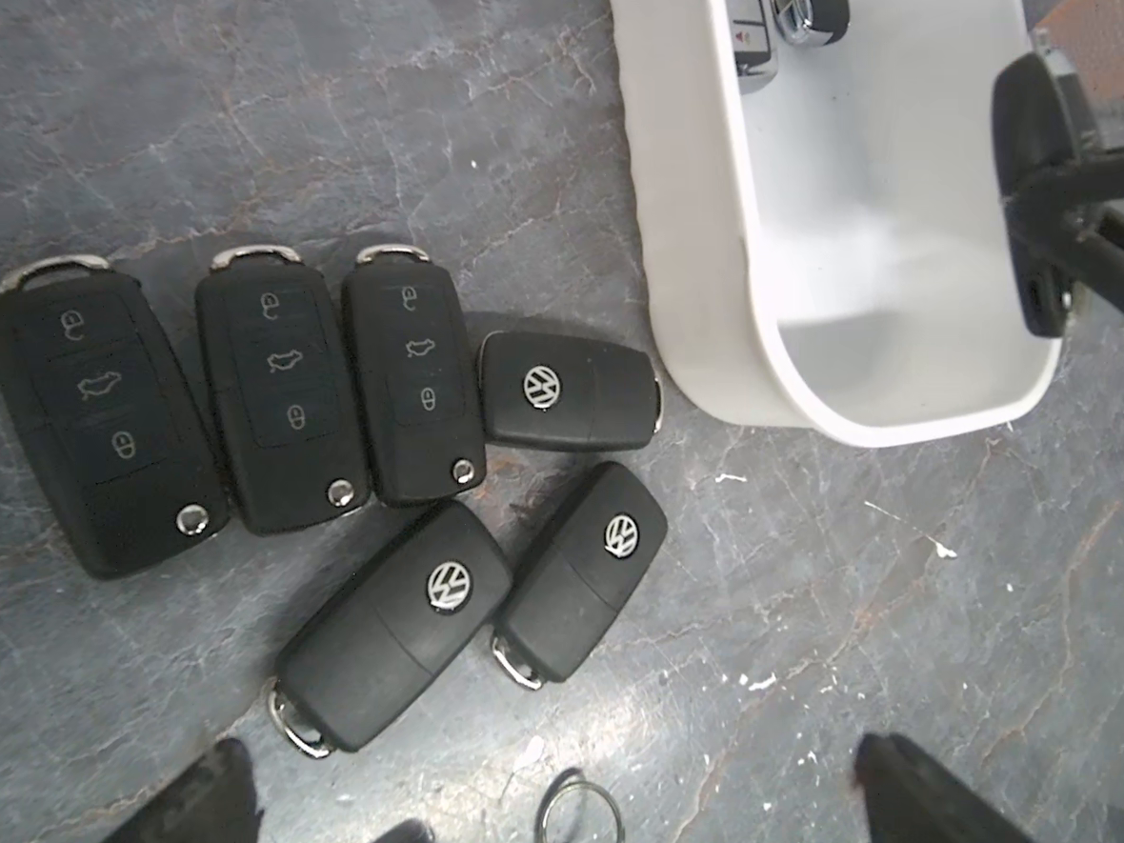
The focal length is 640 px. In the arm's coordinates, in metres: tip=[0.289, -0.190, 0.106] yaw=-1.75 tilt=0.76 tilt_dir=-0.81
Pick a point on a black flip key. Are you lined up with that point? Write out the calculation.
Black flip key: pixel (597, 545)
Going straight down, the gripper lands at: (401, 644)
Offset right in the image: about 0.060 m
Offset up in the image: about 0.021 m
Image right, in the arm's axes = (cos(yaw), sin(yaw)) = (cos(-1.75), sin(-1.75)) = (-0.178, -0.984)
Image up, in the arm's axes = (-sin(yaw), cos(yaw)) = (0.984, -0.178)
Move = offset right * image right + offset up * image up = 0.060 * (-0.178, -0.984) + 0.021 * (0.984, -0.178) = (0.010, -0.063) m
Target = tip + move = (0.289, -0.190) + (0.010, -0.063) = (0.299, -0.253) m
Distance to move = sqrt(0.010^2 + (-0.063)^2) = 0.064 m
Lined up (within 0.02 m)? 0.064 >= 0.02, so no
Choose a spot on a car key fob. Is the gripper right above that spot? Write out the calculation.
Car key fob: pixel (83, 358)
Going straight down, the gripper lands at: (401, 644)
Offset right in the image: about -0.073 m
Offset up in the image: about 0.065 m
Image right, in the arm's axes = (cos(yaw), sin(yaw)) = (cos(-1.75), sin(-1.75)) = (-0.178, -0.984)
Image up, in the arm's axes = (-sin(yaw), cos(yaw)) = (0.984, -0.178)
Move = offset right * image right + offset up * image up = -0.073 * (-0.178, -0.984) + 0.065 * (0.984, -0.178) = (0.077, 0.060) m
Target = tip + move = (0.289, -0.190) + (0.077, 0.060) = (0.366, -0.130) m
Distance to move = sqrt(0.077^2 + 0.060^2) = 0.098 m
Lined up (within 0.02 m)? 0.098 >= 0.02, so no
